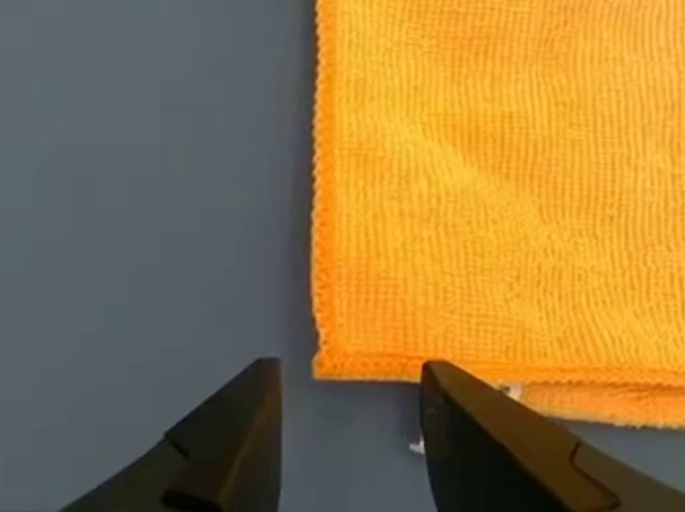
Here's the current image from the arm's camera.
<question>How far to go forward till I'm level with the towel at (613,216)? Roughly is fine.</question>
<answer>about 2 in</answer>
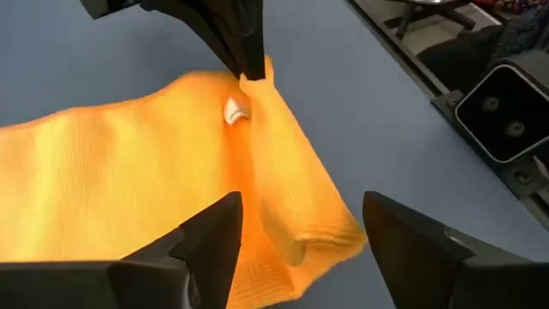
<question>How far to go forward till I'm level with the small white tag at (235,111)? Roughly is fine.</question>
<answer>about 4 in</answer>
